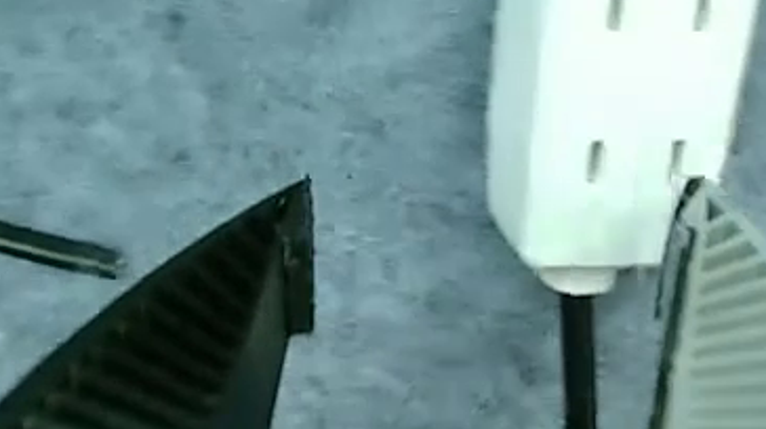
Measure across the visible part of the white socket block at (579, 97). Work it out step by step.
True span ≈ 3.4 cm
Opposite edges: (490, 89), (735, 111)
Span in pixels = √((735 - 490)² + (111 - 89)²) = 246 px
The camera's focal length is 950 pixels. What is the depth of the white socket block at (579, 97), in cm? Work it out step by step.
Distance from the camera = focal length × true span / span in pixels = 950 × 3.4 / 246 = 13.1 cm
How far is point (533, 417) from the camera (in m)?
0.17
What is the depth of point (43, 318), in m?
0.17
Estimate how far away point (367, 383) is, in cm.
17.0
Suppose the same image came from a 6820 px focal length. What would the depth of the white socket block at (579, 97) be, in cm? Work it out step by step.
Distance from the camera = focal length × true span / span in pixels = 6820 × 3.4 / 246 = 94.3 cm
